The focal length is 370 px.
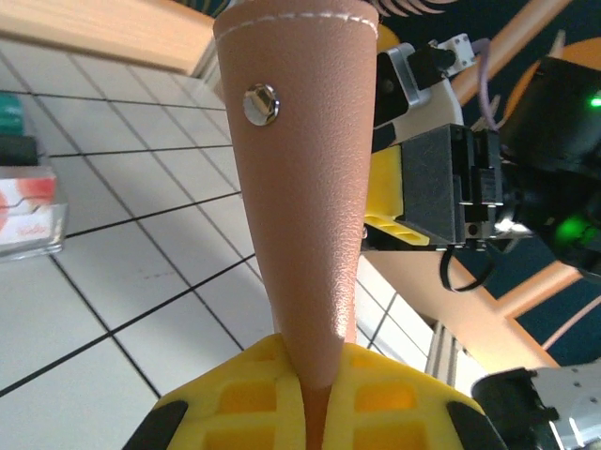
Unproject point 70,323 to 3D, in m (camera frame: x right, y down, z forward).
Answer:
(-0.178, 0.076, 0.287)

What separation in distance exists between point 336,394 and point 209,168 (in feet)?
1.78

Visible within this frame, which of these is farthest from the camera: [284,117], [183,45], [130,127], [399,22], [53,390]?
[183,45]

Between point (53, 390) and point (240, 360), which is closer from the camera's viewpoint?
point (240, 360)

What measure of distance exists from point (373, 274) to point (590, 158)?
47.3 cm

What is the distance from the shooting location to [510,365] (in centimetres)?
70.6

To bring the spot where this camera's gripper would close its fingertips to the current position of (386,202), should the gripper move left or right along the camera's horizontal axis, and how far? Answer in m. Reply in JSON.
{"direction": "right", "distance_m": 0.038}

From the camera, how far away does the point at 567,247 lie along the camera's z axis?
256 mm

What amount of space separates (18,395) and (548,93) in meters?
0.39

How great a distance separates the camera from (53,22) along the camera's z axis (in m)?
0.52

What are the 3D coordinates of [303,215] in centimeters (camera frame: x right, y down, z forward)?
(0.1, -0.2, 6.3)

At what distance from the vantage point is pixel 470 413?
0.06 metres

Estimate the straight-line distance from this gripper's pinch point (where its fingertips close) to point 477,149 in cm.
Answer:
16.2

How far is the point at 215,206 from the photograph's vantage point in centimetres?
51.4

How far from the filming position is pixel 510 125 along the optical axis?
256 millimetres

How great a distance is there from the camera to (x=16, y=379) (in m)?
0.24

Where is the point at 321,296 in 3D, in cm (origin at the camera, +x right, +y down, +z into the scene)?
(0.4, 1.2, 6.6)

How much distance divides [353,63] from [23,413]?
0.29 metres

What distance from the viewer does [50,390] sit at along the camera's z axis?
250 millimetres

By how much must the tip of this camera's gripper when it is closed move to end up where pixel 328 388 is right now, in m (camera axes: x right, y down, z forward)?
(0.004, -0.004, -0.025)

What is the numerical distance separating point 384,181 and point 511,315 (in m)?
0.65

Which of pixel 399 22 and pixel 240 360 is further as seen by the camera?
pixel 399 22

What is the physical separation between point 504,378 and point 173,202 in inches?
16.99

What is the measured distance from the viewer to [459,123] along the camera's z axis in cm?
23.5

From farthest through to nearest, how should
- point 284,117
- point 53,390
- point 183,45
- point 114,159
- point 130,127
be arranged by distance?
point 183,45, point 130,127, point 114,159, point 53,390, point 284,117

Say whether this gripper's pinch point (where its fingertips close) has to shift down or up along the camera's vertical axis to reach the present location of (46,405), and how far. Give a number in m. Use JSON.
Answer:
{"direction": "down", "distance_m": 0.084}
